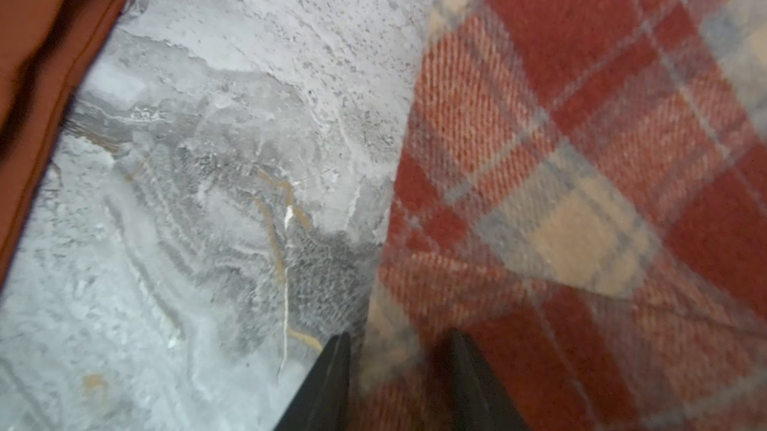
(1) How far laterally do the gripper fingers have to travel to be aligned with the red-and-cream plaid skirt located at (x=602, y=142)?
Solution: Should be 0.065 m to the right.
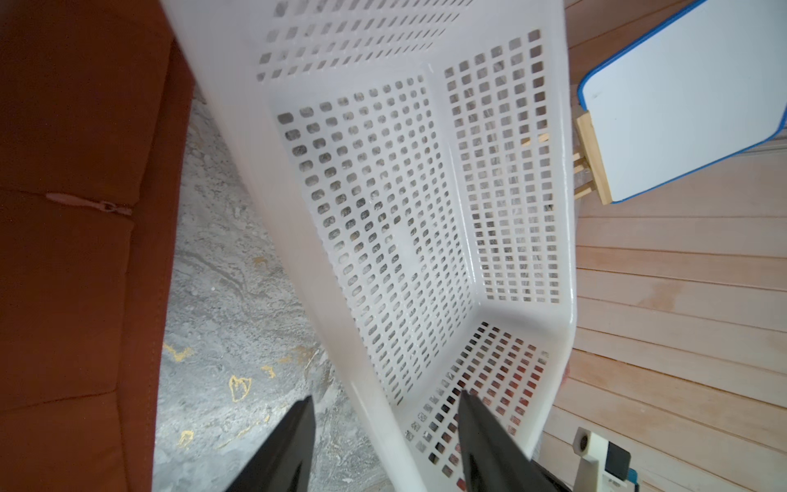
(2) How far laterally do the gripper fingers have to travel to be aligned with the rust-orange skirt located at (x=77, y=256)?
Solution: Should be 0.130 m to the left.
